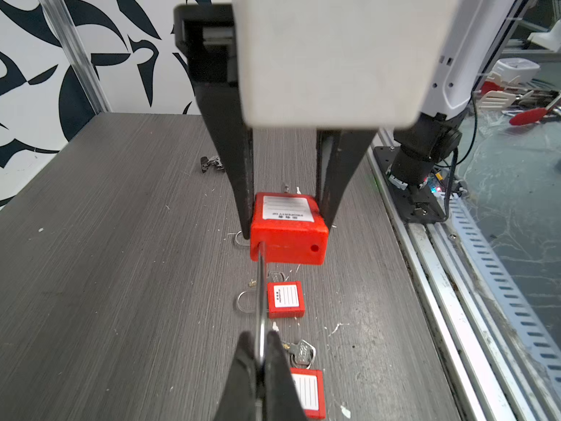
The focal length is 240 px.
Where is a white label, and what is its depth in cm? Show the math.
Location: (281, 207)
Opposite edges: (263, 207), (310, 209)
Span in pixels = √((310 − 263)² + (209 − 207)²) = 47 px
True span ≈ 2.6 cm
Depth = focal length × true span ÷ span in pixels = 240 × 2.6 ÷ 47 = 13.3 cm
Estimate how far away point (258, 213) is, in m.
0.130
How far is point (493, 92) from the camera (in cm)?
64.8
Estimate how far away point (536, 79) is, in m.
0.731
